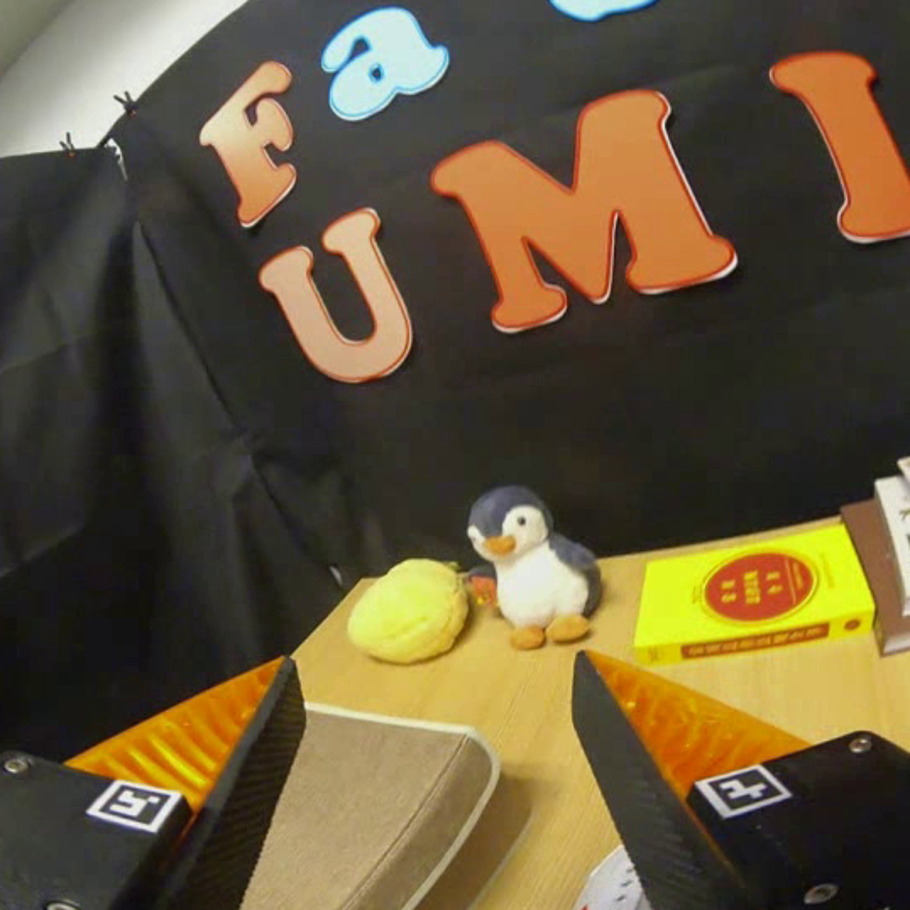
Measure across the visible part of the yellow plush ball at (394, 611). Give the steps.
Physical size ≈ 14.9 cm
Edges: (352, 611), (467, 611)
Apparent size = 467 - 352 = 115 px
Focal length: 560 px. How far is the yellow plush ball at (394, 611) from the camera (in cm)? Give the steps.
Distance from the camera = focal length · physical size / apparent size = 560 · 14.9 / 115 = 72.6 cm
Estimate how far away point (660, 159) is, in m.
0.59
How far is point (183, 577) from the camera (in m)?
1.09
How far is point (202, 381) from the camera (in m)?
1.18
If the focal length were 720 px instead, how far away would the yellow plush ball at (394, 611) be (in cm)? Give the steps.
Distance from the camera = focal length · physical size / apparent size = 720 · 14.9 / 115 = 93.3 cm
